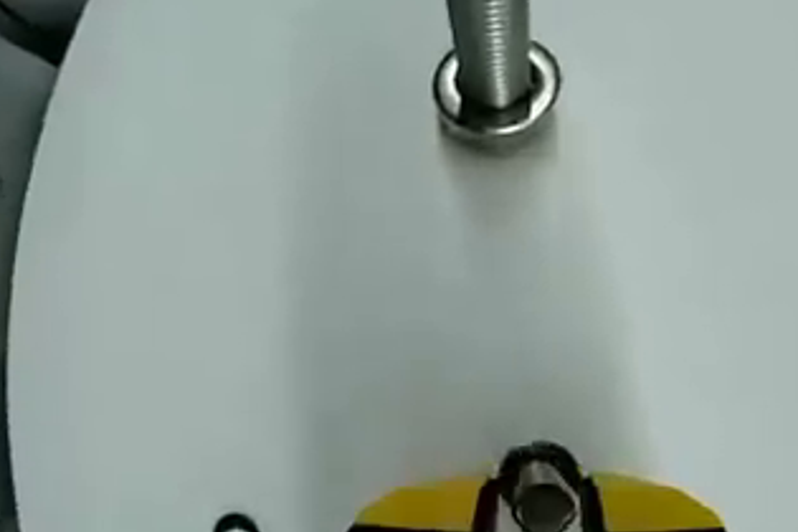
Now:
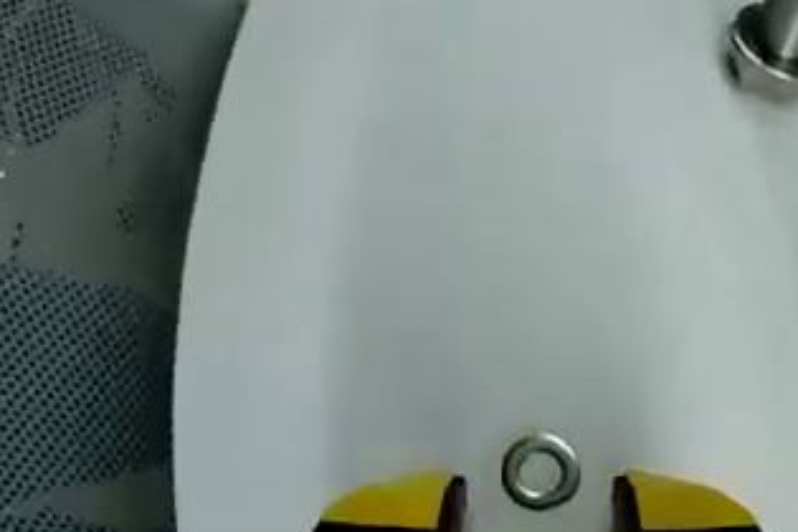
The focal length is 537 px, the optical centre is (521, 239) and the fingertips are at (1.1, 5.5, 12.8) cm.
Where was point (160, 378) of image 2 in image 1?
[1, 428]
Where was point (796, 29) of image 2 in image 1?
[500, 70]
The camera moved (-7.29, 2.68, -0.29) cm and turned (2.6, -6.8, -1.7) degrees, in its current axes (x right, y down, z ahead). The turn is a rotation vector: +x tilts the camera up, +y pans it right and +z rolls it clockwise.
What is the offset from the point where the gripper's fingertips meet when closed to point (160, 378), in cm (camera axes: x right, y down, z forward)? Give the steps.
Match in image 1: (1, 428)
Lens distortion: too large to triangulate
Depth: about 16.4 cm
Right of the camera: about -13.6 cm
Down from the camera: about 5.2 cm
Offset = (right, down, depth) - fingertips = (-13.6, 5.2, 16.4) - (1.1, 5.5, 12.8) = (-14.7, -0.3, 3.6) cm
Between the fingers? no
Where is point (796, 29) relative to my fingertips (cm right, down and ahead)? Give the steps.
Match in image 1: (500, 70)
Lens distortion: too large to triangulate
Depth: about 13.8 cm
Right of the camera: about 8.3 cm
Down from the camera: about -6.4 cm
Offset = (right, down, depth) - fingertips = (8.3, -6.4, 13.8) - (1.1, 5.5, 12.8) = (7.2, -11.9, 1.0) cm
Between the fingers? no
